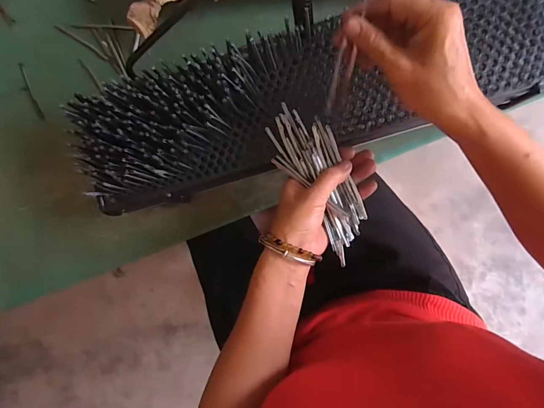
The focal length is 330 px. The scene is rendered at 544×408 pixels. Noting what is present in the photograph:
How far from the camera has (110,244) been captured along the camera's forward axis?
521mm

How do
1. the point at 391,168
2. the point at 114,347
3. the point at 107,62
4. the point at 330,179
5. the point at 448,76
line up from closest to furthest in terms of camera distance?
the point at 448,76, the point at 330,179, the point at 107,62, the point at 391,168, the point at 114,347

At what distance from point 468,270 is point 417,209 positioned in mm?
237

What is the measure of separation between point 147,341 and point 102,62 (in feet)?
3.195

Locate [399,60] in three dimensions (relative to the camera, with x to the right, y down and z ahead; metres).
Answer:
(0.099, -0.112, 0.259)

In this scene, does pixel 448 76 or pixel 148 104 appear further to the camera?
pixel 148 104

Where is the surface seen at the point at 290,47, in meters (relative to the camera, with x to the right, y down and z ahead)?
(0.022, -0.183, 0.390)

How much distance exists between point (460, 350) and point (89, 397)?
1.389 m

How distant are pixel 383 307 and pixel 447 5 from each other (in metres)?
0.327

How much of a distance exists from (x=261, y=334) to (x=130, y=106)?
281mm

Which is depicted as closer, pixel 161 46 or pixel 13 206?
pixel 161 46

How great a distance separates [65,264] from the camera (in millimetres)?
540

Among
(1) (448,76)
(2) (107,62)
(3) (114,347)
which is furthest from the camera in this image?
(3) (114,347)

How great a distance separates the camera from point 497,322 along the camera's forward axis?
1006mm

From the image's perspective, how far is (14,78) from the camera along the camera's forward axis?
524 millimetres

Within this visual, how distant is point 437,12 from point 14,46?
23.90 inches

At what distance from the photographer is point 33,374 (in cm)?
120.4

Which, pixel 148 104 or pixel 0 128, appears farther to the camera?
pixel 0 128

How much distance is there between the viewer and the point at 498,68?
355 millimetres

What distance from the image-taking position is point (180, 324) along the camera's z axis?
1212mm

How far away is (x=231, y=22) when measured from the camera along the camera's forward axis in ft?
1.572

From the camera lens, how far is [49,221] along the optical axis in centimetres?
51.3

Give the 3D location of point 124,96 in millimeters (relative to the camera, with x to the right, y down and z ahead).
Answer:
(-163, -119, 369)
